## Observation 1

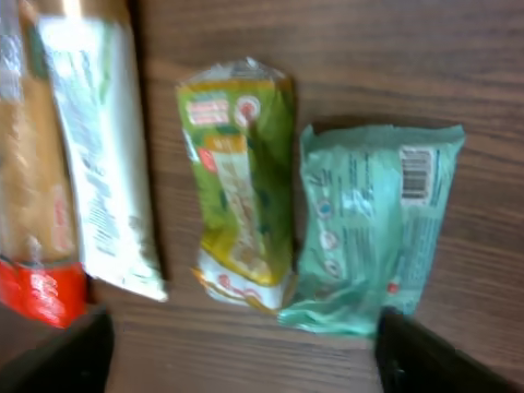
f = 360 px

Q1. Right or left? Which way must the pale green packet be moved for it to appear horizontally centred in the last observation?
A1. left

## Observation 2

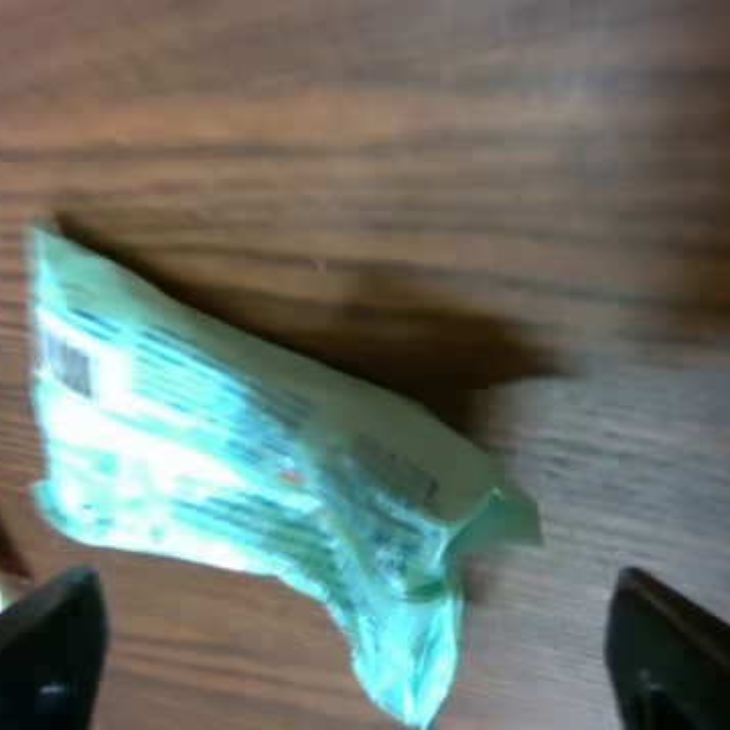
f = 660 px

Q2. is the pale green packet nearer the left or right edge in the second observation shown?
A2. left

